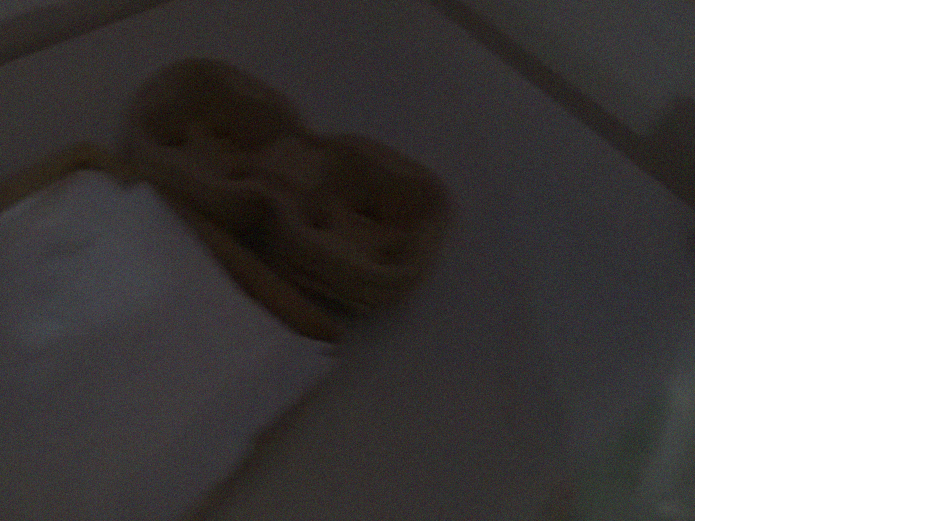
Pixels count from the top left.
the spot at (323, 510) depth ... 51 cm
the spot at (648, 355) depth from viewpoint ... 65 cm
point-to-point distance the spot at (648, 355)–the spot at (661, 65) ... 28 cm
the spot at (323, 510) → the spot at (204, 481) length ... 8 cm
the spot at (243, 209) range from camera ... 55 cm
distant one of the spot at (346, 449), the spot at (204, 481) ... the spot at (346, 449)
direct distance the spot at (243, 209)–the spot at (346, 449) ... 16 cm
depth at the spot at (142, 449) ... 48 cm
